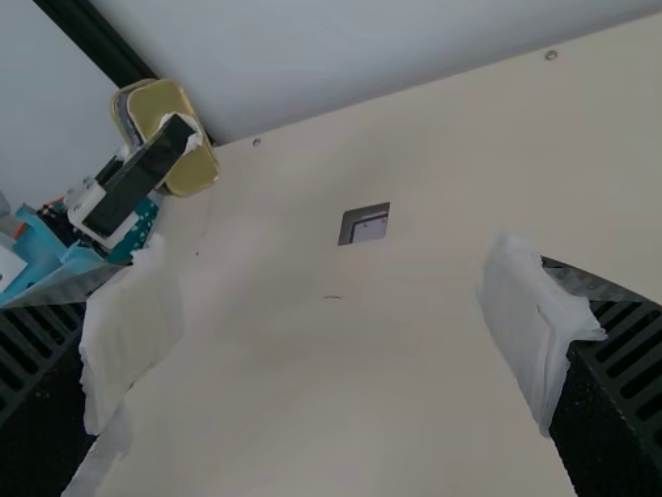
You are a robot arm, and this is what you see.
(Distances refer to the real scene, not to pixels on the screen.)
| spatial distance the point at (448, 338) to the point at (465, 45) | 410mm |
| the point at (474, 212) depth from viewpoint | 529mm |
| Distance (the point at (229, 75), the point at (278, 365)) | 467mm |
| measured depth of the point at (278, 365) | 545mm |
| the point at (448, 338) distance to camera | 466mm |
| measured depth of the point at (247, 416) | 528mm |
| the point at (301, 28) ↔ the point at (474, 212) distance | 365mm |
